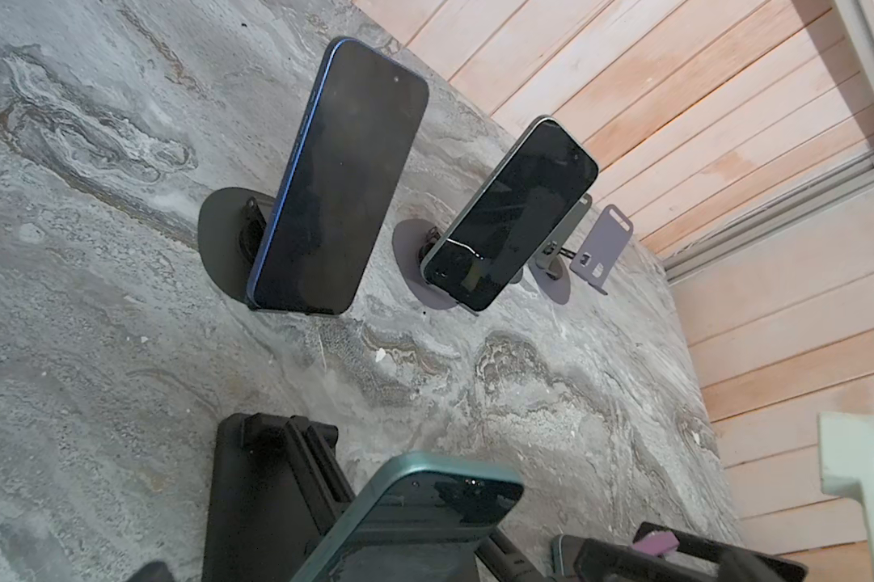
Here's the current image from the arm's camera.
1. Under the rule 'ignore the teal phone located at (x=430, y=504) unless it is the nearer of it and the blue phone located at (x=365, y=110) to the lens', is the teal phone located at (x=430, y=504) ignored?
1. no 2. yes
1. no
2. Would the teal phone located at (x=430, y=504) lead if the teal phone located at (x=430, y=504) and the blue phone located at (x=365, y=110) got reeled in toward the camera together?
1. yes 2. no
1. yes
